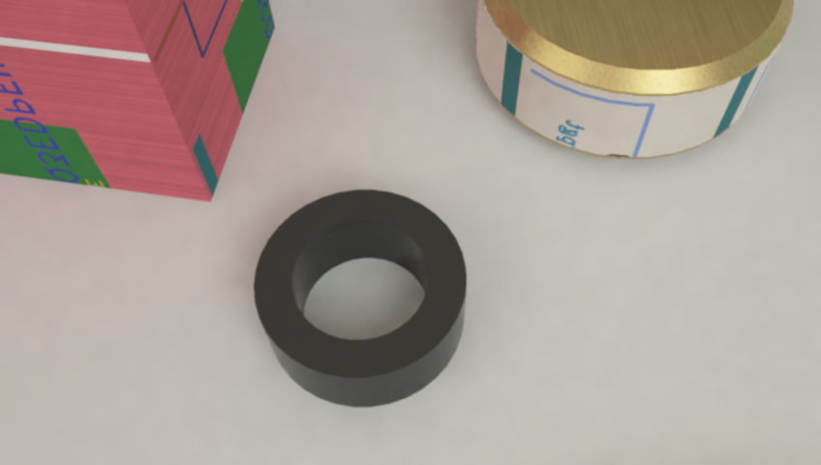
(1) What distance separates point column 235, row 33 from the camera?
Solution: 22.3cm
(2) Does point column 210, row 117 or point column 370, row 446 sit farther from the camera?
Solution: Point column 210, row 117
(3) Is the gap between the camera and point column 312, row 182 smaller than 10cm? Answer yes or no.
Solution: No
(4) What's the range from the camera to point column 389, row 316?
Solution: 20.3cm
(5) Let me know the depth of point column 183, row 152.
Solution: 20.3cm
